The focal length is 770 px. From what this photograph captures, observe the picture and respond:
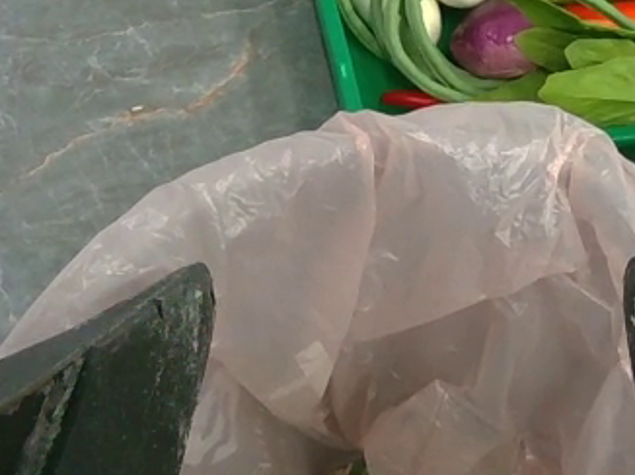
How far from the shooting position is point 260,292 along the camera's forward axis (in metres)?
0.232

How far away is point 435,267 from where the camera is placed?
244 millimetres

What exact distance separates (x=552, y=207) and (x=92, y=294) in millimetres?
129

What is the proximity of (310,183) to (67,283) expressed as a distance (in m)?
0.067

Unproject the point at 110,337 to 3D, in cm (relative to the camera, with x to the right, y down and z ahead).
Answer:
(-2.8, 1.4, 11.2)

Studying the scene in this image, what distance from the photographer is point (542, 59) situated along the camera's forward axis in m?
0.503

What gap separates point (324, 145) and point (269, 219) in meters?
0.025

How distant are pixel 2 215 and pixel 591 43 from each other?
0.379 meters

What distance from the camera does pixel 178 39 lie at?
1.836 ft

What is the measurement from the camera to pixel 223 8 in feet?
1.890

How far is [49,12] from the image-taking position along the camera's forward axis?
555 millimetres

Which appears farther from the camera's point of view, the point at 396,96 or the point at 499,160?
the point at 396,96

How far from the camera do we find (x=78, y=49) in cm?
54.5

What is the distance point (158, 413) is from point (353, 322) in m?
0.153

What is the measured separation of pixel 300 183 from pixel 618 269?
0.101 meters

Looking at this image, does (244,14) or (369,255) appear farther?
(244,14)

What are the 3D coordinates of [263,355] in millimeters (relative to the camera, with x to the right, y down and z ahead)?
(-17, 38, 259)

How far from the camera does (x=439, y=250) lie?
237 millimetres

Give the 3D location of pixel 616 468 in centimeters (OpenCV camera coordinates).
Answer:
(10.8, 8.4, 27.0)

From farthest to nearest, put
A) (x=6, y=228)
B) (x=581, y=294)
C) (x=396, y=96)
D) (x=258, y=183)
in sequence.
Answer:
(x=396, y=96) → (x=6, y=228) → (x=581, y=294) → (x=258, y=183)

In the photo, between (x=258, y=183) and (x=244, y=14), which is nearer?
(x=258, y=183)

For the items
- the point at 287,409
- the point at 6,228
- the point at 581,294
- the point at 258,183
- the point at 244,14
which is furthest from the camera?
the point at 244,14

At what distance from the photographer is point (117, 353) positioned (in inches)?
4.39
